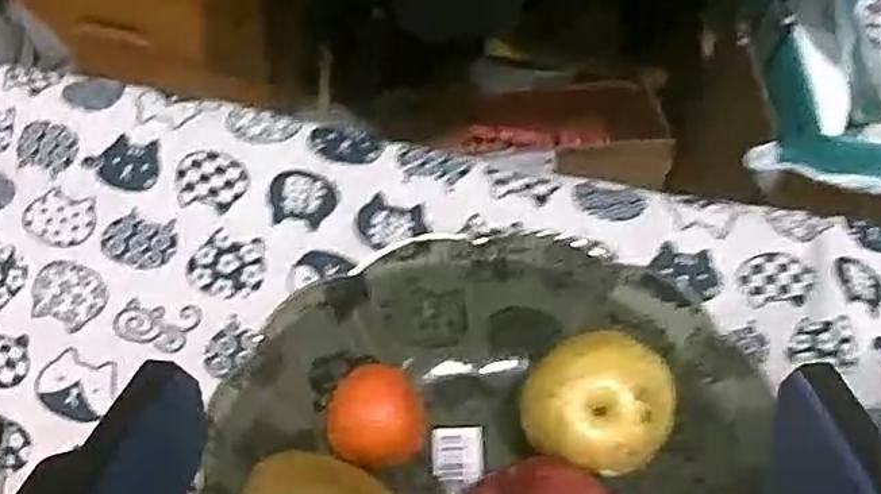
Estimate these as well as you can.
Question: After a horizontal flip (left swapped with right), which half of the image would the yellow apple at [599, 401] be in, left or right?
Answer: left

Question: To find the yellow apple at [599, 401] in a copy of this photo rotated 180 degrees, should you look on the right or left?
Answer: left

